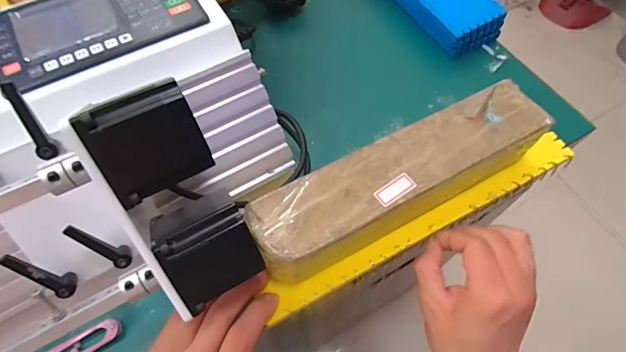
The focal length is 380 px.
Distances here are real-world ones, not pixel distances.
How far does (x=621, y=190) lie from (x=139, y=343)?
57.64 inches

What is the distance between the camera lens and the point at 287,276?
0.986 feet

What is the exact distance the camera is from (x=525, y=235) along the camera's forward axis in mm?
320

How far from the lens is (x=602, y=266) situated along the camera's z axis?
1.216m

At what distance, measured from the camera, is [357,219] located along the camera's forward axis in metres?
0.283

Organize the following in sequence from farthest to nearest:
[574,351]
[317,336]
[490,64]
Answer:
[574,351]
[317,336]
[490,64]

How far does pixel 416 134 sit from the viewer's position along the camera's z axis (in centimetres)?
32.3

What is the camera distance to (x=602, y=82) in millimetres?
1469

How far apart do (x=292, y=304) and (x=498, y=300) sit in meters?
0.157

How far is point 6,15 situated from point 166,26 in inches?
4.96

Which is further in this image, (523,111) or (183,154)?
(523,111)

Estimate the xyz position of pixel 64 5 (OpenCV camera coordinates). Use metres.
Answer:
(-0.207, -0.142, 0.318)

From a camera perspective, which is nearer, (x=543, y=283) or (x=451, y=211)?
(x=451, y=211)

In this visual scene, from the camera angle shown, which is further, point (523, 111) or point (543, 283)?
point (543, 283)

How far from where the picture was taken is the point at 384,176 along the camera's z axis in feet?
0.992

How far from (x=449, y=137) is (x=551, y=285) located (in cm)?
133.6

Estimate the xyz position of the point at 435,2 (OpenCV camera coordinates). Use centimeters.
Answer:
(16.3, -23.2, 50.7)

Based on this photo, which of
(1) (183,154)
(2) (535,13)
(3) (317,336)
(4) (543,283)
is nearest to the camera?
(1) (183,154)

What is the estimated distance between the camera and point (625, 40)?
4.649 feet

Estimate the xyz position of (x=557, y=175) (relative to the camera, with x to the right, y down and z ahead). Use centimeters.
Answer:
(86.4, -0.1, 134.3)

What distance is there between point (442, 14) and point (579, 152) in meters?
1.151

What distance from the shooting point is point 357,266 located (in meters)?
0.328

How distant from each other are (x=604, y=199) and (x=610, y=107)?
0.430 meters
